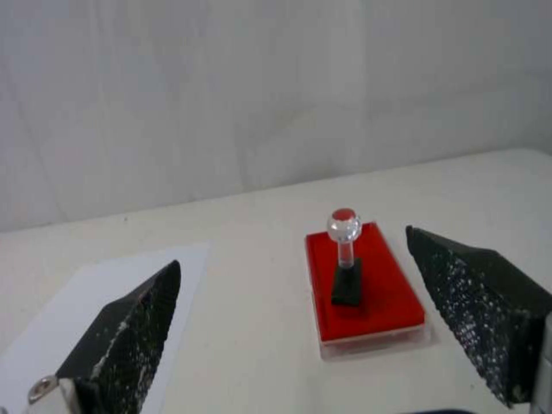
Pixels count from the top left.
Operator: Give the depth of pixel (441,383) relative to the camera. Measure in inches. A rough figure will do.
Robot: 8 in
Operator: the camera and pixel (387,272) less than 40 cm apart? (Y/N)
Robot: Y
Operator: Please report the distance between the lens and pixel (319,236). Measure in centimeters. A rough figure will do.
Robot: 34 cm
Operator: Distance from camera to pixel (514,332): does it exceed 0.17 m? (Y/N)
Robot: N
